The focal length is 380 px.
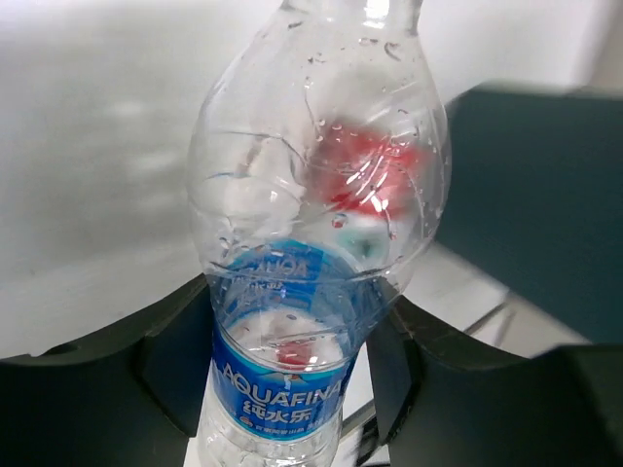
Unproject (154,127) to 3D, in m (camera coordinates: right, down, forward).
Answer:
(-0.079, -0.057, 0.200)

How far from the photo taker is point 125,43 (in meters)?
0.175

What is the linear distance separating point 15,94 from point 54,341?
5.23 inches

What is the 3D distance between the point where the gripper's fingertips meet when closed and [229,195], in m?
0.105

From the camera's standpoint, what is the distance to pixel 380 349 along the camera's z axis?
11.0 centimetres

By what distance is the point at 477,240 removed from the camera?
324 mm

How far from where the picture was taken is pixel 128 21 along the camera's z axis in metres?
0.172

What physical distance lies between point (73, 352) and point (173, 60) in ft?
0.542

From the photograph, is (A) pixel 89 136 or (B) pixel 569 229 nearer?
(A) pixel 89 136

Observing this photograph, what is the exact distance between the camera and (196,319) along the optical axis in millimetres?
116

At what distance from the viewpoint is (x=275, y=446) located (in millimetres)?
122

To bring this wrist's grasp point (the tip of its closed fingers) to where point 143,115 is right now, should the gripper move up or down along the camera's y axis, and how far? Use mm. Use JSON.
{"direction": "up", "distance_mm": 79}

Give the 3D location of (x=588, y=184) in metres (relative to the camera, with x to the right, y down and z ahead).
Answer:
(0.188, -0.035, 0.250)

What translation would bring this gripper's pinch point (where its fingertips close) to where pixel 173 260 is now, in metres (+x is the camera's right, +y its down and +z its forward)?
(-0.077, -0.002, 0.092)

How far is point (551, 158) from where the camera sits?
0.889 feet

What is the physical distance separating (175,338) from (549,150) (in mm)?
288

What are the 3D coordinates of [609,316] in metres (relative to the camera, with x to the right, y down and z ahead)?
(0.195, 0.051, 0.241)

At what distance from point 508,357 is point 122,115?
19.3 cm

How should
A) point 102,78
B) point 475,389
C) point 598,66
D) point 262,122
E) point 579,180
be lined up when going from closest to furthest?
point 475,389 → point 102,78 → point 262,122 → point 579,180 → point 598,66

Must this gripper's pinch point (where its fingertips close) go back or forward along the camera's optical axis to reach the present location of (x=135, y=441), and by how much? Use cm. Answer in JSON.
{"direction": "back", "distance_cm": 7.2}

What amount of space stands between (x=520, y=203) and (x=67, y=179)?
0.977ft

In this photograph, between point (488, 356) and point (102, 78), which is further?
point (102, 78)

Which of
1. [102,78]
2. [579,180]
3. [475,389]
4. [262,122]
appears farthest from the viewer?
[579,180]

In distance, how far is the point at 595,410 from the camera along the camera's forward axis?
33 millimetres

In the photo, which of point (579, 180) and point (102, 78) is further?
point (579, 180)

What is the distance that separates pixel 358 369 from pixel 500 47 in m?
0.378

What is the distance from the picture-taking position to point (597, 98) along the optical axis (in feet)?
0.843
